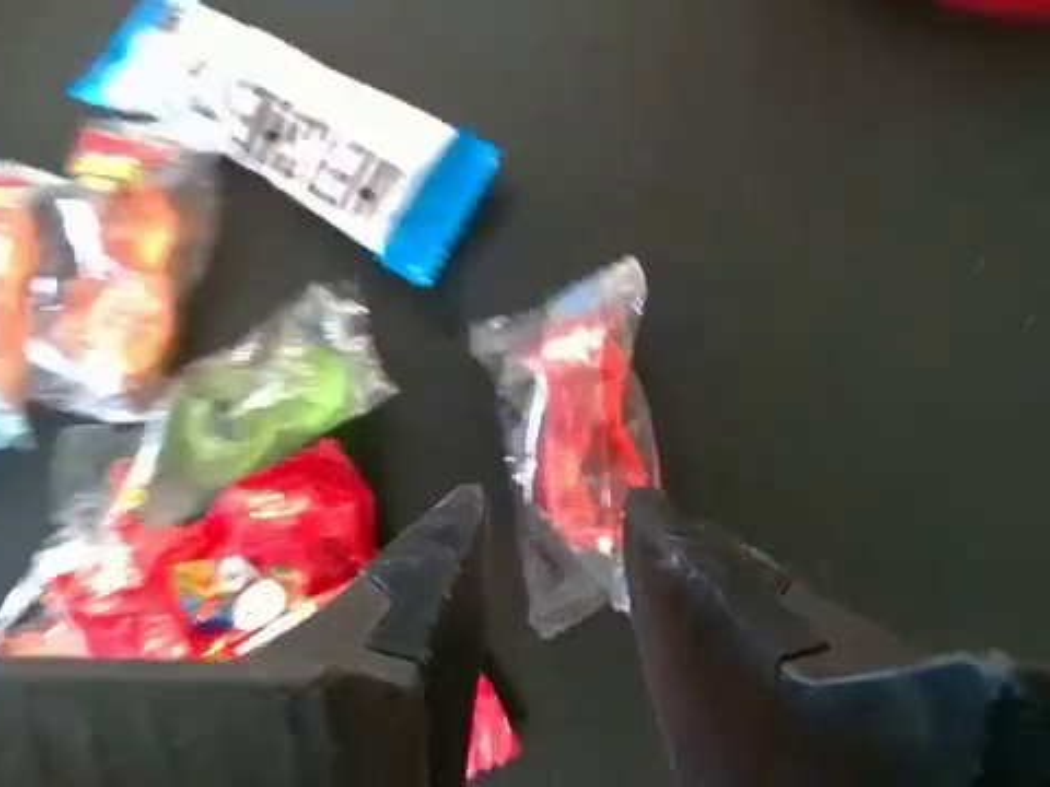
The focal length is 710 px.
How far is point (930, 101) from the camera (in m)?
0.150
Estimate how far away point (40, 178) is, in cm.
16.0
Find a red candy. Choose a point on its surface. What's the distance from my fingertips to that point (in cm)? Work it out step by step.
Where the fingertips would meet: at (564, 523), depth ≈ 11.0 cm
Red candy: at (561, 578), depth ≈ 15.1 cm
Ahead = object depth − fingertip depth = 15.1 − 11.0 = 4.1 cm
Right of the fingertips ≈ 0.3 cm
Down from the fingertips ≈ 1.9 cm
Straight-line distance = √(ahead² + right² + down²) = √(4.1² + 0.3² + 1.9²) = 4.5 cm
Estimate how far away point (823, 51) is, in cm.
15.3
